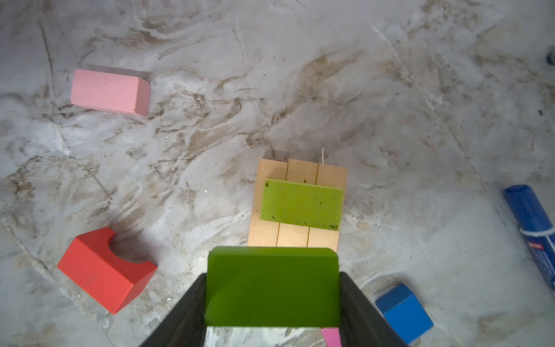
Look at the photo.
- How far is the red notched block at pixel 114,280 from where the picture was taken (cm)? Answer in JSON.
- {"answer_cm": 15.3}
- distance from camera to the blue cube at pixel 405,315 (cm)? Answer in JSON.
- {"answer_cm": 15.7}
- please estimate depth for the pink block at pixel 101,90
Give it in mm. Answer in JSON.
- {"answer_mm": 170}
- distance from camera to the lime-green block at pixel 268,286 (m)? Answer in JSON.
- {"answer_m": 0.086}
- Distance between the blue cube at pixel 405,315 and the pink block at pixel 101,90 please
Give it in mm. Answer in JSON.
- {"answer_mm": 309}
